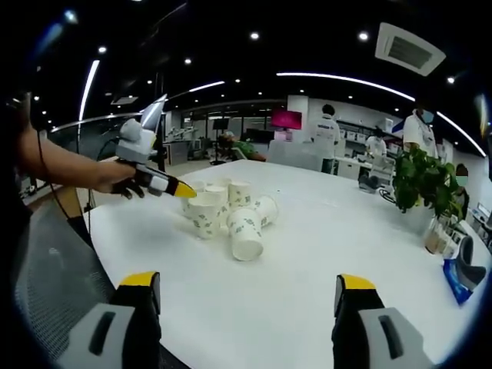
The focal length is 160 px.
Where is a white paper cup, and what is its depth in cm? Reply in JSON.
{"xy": [265, 207], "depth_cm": 36.4}
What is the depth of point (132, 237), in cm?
30.2
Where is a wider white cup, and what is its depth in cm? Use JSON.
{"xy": [198, 184], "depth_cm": 42.0}
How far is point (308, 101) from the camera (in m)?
4.27
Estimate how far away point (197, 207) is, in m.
0.30
